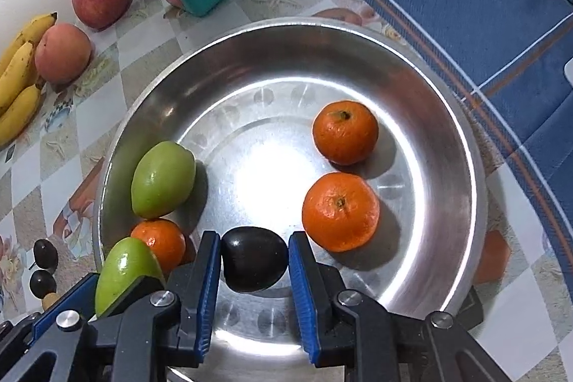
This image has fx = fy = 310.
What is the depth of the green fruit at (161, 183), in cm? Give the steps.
Physical size ≈ 5.1 cm
Edge pixels: (144, 218), (180, 145)
Size in pixels = sqrt((180 - 144)^2 + (218 - 145)^2) = 81 px
Distance from the camera = focal length * physical size / size in pixels = 310 * 5.1 / 81 = 19.5 cm
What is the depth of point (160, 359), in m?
0.062
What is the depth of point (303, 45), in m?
0.195
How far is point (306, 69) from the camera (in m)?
0.203
